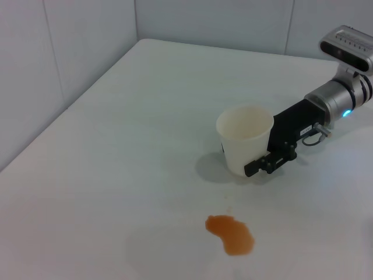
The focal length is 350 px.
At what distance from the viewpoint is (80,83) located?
698mm

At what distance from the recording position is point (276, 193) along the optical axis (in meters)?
0.50

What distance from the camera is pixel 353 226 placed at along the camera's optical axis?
459 millimetres

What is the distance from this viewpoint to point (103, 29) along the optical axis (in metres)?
0.76

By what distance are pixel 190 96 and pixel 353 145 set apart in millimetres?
308

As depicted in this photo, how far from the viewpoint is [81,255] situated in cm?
40.8

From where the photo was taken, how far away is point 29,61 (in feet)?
1.77

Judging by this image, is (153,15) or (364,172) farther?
(153,15)

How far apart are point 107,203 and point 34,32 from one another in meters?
0.28

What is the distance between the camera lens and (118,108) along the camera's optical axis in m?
0.67

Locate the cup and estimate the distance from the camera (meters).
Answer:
(245, 140), 0.464 meters

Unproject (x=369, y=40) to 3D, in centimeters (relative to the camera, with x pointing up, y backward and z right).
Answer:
(14.5, -51.0, 26.6)

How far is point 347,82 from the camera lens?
0.55m

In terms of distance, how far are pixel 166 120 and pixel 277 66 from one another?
35.5 centimetres

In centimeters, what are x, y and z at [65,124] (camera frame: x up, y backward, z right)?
(2.8, -61.5, -20.2)

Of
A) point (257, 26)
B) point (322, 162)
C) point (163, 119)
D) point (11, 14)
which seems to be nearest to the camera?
point (11, 14)

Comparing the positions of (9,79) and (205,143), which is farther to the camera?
(205,143)

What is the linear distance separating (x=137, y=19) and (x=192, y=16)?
147 mm
